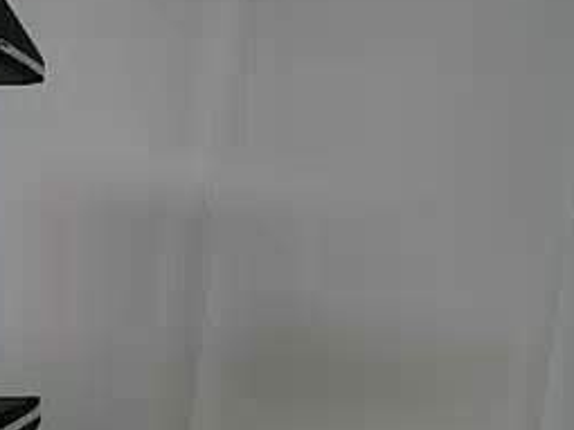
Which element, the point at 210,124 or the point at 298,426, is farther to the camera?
the point at 298,426

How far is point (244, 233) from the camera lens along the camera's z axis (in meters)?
0.306

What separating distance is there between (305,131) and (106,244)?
140 millimetres

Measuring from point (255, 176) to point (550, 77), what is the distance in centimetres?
23.9

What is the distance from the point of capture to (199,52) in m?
0.291

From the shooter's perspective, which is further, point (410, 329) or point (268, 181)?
point (410, 329)

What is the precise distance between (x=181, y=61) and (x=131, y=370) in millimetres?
187

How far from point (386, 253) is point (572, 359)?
196 millimetres

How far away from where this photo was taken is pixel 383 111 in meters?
0.330

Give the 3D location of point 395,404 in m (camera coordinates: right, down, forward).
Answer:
(0.078, 0.137, 0.347)

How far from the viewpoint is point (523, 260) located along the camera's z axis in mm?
374

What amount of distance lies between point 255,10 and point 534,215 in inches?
9.94

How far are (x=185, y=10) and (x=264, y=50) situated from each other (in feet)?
0.169

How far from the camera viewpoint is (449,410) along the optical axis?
0.361 meters

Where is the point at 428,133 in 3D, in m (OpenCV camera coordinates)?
(0.097, -0.056, 0.342)

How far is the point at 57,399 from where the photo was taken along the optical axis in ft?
0.903

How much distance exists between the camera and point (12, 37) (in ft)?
0.418

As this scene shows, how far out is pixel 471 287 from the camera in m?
0.361

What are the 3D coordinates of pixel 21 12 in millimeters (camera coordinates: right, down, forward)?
(-144, -110, 261)

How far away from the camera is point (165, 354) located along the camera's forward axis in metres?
0.294

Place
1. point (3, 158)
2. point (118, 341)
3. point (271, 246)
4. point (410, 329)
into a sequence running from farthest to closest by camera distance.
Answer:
point (410, 329) > point (271, 246) > point (118, 341) > point (3, 158)

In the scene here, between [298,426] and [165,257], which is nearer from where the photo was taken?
[165,257]

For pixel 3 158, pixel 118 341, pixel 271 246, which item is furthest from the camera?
pixel 271 246
